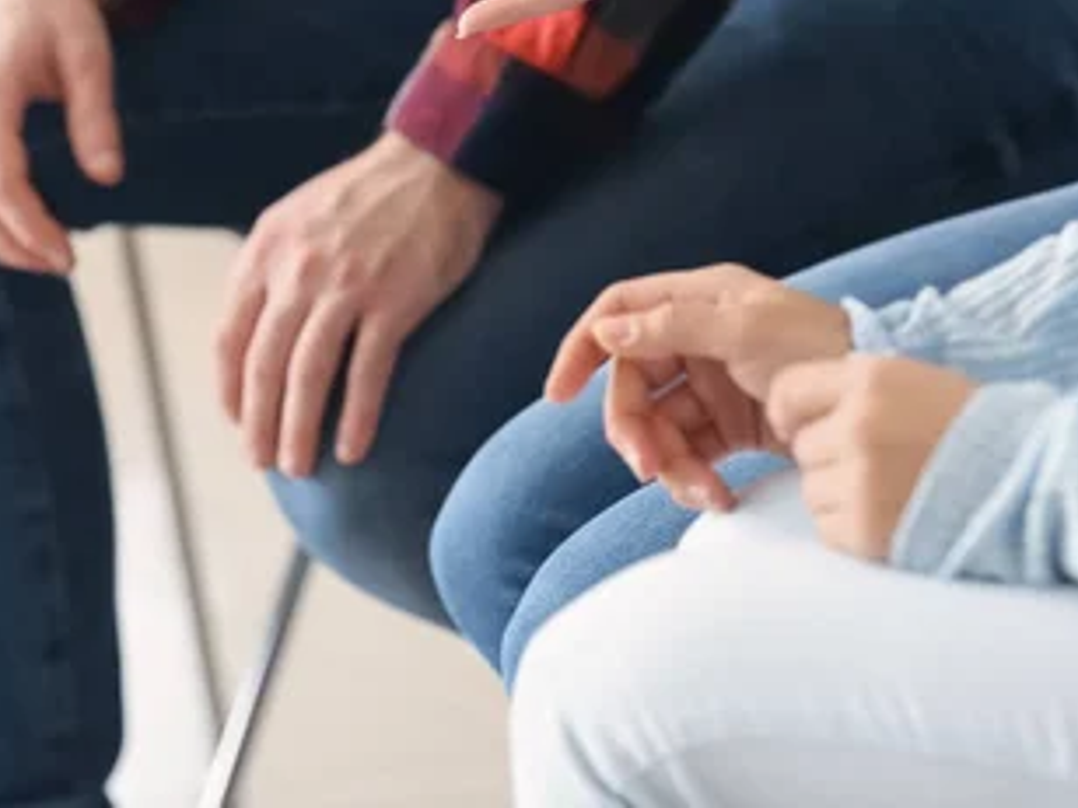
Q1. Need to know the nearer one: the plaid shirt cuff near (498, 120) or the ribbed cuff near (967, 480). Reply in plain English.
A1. I'd say the ribbed cuff.

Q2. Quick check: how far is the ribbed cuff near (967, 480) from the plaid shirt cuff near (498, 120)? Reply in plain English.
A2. ~1.7 ft

